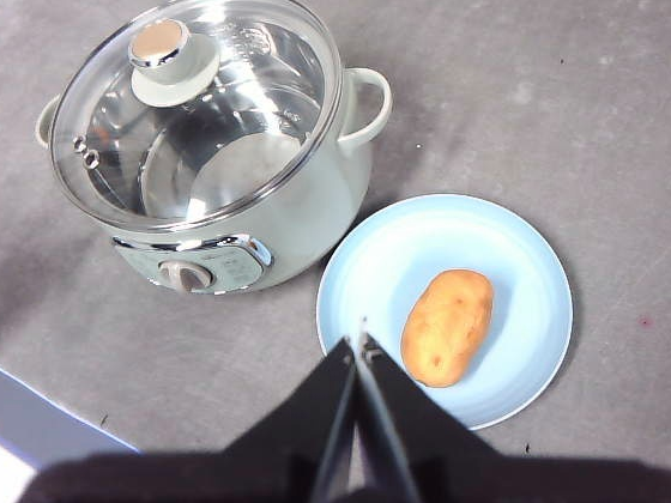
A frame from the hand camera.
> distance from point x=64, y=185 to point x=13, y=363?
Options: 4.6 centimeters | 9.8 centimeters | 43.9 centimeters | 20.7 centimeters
20.7 centimeters
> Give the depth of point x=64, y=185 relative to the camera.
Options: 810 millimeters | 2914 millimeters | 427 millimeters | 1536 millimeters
427 millimeters
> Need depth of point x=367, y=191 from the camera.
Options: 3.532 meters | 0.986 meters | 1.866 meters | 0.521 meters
0.521 meters
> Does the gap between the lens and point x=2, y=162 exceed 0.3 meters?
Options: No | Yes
Yes
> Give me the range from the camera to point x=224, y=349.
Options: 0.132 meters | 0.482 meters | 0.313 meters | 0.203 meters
0.482 meters
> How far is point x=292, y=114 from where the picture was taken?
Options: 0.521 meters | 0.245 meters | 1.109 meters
0.521 meters
